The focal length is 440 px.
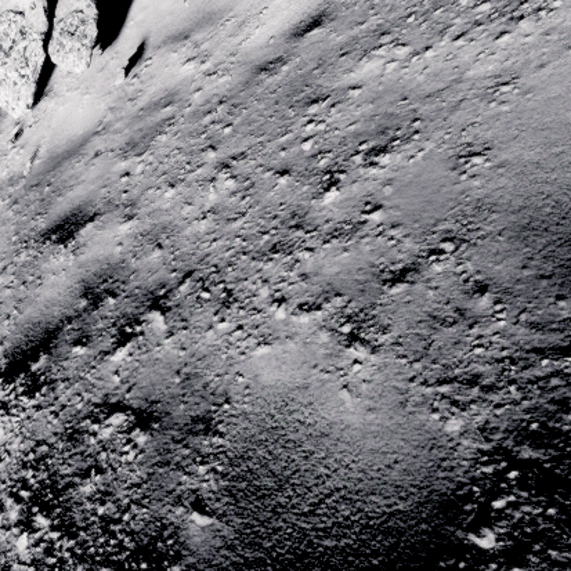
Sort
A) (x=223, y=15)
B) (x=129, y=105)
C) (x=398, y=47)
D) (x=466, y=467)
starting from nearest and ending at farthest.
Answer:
1. (x=466, y=467)
2. (x=398, y=47)
3. (x=223, y=15)
4. (x=129, y=105)

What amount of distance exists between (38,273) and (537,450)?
10.7 feet

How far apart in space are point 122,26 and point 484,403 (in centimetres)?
486

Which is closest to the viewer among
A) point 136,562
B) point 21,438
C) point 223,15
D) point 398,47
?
point 136,562

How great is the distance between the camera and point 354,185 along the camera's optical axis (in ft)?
6.42

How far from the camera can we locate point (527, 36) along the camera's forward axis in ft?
5.93

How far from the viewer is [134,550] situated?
172cm

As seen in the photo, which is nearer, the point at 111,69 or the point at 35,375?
the point at 35,375

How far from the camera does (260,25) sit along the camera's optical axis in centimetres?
315

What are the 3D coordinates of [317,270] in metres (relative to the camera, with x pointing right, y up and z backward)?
(0.14, 0.07, -1.85)

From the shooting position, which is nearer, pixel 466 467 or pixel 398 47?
pixel 466 467

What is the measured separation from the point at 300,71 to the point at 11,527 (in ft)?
9.27

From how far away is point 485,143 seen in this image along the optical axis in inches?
66.2

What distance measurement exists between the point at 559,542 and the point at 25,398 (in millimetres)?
2579

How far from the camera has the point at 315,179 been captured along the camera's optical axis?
2.12 metres

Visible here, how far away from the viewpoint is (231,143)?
2680 millimetres

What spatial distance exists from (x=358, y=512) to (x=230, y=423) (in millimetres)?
597

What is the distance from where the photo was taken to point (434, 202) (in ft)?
5.53

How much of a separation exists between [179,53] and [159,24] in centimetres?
64

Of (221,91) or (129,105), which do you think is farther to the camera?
(129,105)

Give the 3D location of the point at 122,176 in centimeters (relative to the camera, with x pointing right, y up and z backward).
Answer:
(-120, 82, -327)

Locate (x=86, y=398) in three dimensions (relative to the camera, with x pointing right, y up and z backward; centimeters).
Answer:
(-99, -55, -228)

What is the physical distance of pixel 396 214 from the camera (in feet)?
5.77
